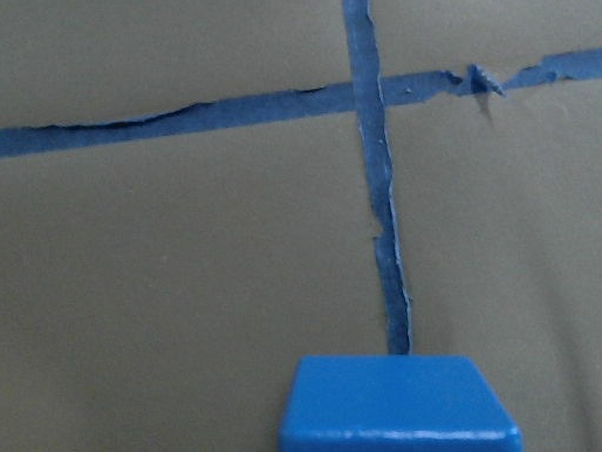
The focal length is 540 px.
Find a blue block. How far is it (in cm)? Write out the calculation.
Position in the image: (368, 419)
Endpoints: (284, 419), (511, 419)
Span in the image = 511 − 284 = 227 px
Actual span ≈ 5.3 cm
Distance = focal length × actual span / span in the image = 540 × 5.3 / 227 = 12.6 cm
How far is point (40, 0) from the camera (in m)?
0.184
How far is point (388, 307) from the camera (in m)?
0.179
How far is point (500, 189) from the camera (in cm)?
17.9
